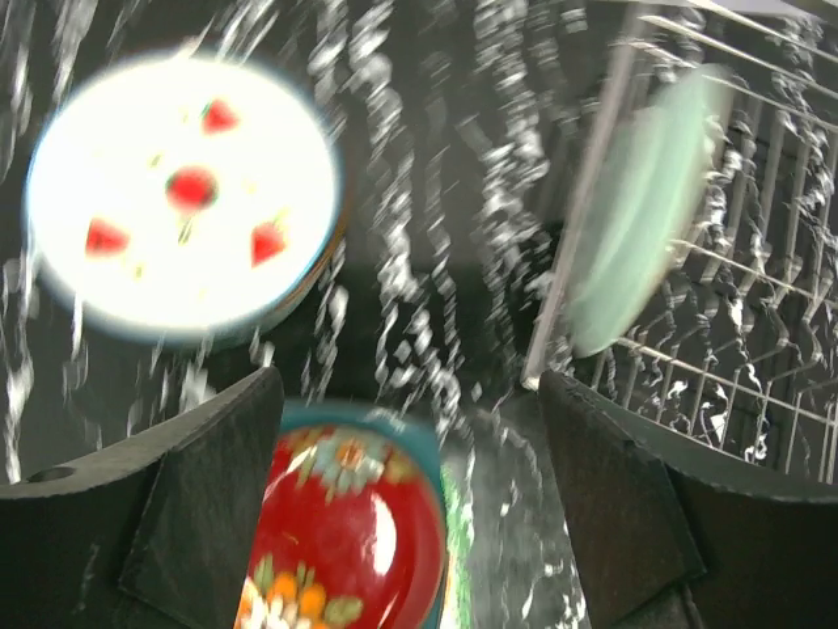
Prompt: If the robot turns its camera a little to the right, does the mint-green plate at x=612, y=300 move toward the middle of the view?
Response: yes

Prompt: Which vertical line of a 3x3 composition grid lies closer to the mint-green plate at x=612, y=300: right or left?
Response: right

